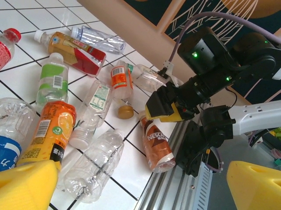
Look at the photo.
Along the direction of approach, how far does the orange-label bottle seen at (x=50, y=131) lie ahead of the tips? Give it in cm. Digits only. 16.6
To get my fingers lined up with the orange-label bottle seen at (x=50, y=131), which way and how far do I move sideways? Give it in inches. 5.8 left
